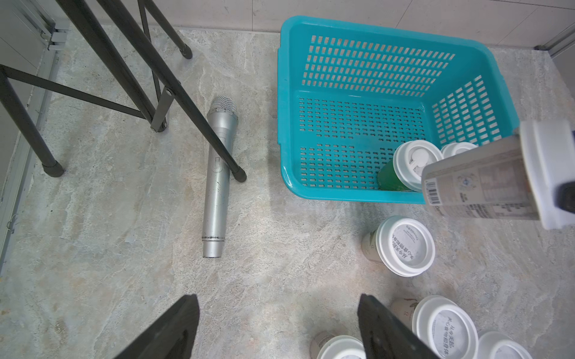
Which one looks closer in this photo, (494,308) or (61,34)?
(494,308)

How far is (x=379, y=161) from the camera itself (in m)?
0.362

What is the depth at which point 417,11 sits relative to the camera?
0.429 metres

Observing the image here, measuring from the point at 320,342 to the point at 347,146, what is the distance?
284mm

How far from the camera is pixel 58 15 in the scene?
37.5 cm

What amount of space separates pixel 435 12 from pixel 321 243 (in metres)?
0.524

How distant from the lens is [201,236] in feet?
0.966

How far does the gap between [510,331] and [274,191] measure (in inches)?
16.45

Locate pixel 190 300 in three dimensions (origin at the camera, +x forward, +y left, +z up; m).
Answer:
(0.088, 0.039, -0.047)

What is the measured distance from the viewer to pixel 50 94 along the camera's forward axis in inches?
12.86

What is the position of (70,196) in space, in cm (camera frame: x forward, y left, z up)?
(28.8, 30.1, -1.3)

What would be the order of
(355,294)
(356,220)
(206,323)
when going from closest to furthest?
(206,323) → (355,294) → (356,220)

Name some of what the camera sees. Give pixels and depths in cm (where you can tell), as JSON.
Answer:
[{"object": "lone yogurt cup", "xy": [405, 245], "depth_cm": 25.8}, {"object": "microphone", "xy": [217, 173], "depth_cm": 29.1}, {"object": "held yogurt cup", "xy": [482, 183]}, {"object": "basket", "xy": [286, 124], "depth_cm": 24.5}]

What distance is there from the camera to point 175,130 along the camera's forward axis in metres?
0.336

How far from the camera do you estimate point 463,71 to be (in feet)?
1.131

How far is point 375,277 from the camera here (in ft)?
1.009

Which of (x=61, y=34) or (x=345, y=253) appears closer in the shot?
(x=345, y=253)

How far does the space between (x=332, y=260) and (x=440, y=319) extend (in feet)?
0.452
